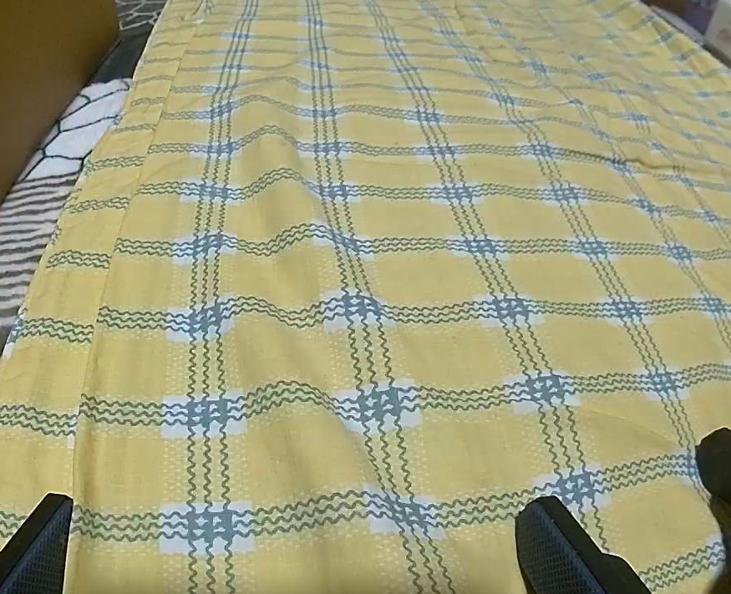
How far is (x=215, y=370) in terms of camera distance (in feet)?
0.418

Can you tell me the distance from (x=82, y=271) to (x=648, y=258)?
0.670 ft

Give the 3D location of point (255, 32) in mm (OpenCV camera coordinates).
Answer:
(-66, -174, 300)

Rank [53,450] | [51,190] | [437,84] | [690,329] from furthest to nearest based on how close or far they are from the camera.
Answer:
[437,84], [51,190], [690,329], [53,450]

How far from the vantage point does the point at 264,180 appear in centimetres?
17.8

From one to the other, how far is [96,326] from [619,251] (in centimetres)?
18.3

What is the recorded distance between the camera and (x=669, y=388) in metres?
0.140

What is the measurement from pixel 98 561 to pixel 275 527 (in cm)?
4.1

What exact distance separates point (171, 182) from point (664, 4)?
1390 mm

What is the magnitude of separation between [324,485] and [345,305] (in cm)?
5.4

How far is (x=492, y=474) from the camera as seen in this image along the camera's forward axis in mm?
116

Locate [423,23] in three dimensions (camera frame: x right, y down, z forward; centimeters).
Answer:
(4.7, -20.0, 34.0)

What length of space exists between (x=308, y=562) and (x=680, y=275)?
17.3cm

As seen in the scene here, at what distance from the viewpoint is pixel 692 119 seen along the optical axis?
11.74 inches

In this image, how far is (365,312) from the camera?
14.5 centimetres

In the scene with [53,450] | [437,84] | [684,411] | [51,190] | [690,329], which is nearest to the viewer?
[53,450]

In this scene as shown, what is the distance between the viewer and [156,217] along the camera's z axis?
16.4 centimetres

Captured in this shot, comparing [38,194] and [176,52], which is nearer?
[38,194]

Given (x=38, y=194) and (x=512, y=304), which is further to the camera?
(x=38, y=194)

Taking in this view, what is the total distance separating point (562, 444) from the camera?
12.4cm

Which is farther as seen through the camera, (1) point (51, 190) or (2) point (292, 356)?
(1) point (51, 190)

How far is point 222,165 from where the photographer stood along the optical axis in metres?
0.187

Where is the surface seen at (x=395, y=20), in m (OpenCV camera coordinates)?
(0.027, -0.202, 0.339)
